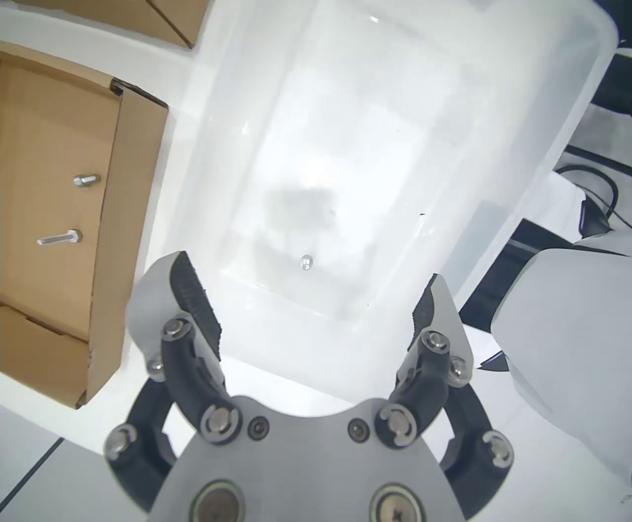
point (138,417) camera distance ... 3 inches.
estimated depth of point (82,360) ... 10 inches.
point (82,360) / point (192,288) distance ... 12 inches.
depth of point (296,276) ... 10 inches.
